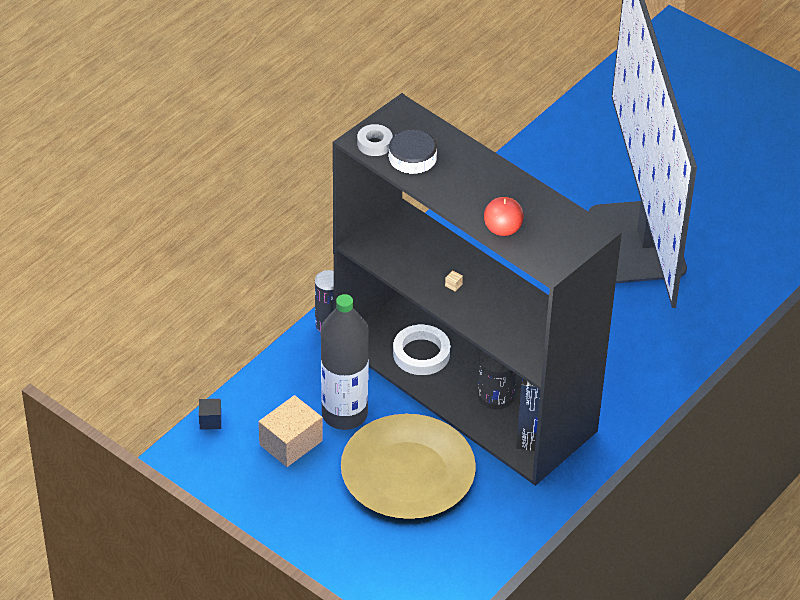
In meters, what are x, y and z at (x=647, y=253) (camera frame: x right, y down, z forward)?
(0.501, -0.094, 4.793)

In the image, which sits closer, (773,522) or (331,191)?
(773,522)

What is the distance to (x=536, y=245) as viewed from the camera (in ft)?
13.34

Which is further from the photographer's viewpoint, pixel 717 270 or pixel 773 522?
pixel 773 522

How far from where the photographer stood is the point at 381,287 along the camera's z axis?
4.64 m

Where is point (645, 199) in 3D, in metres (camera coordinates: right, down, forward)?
(0.486, -0.199, 4.685)

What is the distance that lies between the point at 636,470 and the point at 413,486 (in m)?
0.41

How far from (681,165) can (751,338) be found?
1.281 feet

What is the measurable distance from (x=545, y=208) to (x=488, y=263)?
0.989 feet

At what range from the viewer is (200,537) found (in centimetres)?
388.8

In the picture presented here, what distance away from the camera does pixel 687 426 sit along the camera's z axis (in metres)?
4.41

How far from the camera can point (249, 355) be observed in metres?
5.41

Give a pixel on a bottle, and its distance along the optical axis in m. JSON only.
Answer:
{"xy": [495, 383], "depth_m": 4.450}

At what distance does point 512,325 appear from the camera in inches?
169.15

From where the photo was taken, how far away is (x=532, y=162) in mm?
4984

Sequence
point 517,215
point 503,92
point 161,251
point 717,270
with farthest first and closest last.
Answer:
1. point 503,92
2. point 161,251
3. point 717,270
4. point 517,215

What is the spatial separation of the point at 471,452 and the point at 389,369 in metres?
0.27

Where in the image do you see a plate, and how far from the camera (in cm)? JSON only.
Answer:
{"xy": [408, 466], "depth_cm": 441.1}

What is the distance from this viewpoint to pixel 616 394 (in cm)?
454.6
